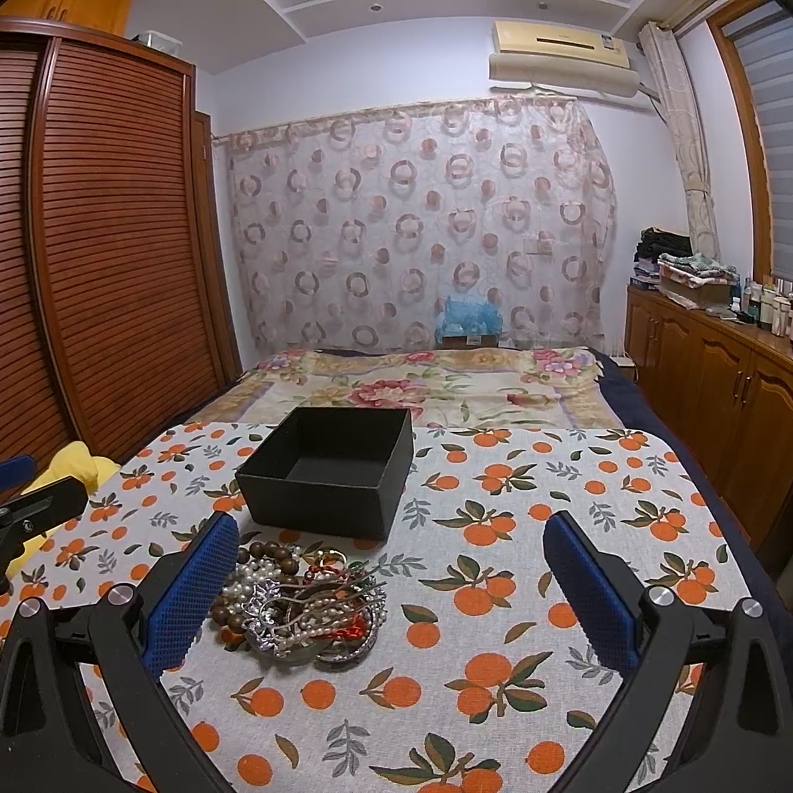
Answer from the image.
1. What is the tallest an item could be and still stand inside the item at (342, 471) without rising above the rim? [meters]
0.055 metres
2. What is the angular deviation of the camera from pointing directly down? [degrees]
65 degrees
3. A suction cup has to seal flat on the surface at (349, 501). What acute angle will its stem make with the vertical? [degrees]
90 degrees
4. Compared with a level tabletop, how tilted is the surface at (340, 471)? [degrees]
1 degree
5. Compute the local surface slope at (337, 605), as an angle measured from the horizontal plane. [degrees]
2 degrees
